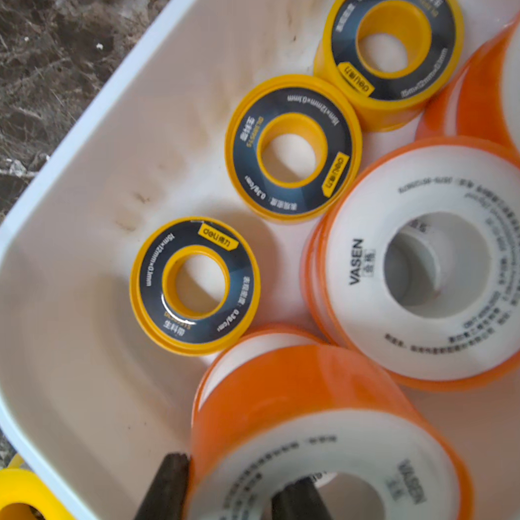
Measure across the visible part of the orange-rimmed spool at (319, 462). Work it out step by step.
Real size ≈ 6.4 cm
Endpoints: (192, 462), (461, 462)
Size in the image = 461 − 192 = 269 px
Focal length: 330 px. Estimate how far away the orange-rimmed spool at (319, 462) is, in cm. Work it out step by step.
Depth = focal length × real size ÷ size in the image = 330 × 6.4 ÷ 269 = 7.9 cm
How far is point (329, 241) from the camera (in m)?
0.106
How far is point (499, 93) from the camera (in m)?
0.102
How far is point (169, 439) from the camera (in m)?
0.147
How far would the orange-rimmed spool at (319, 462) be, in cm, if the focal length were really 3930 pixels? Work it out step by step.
Depth = focal length × real size ÷ size in the image = 3930 × 6.4 ÷ 269 = 93.5 cm
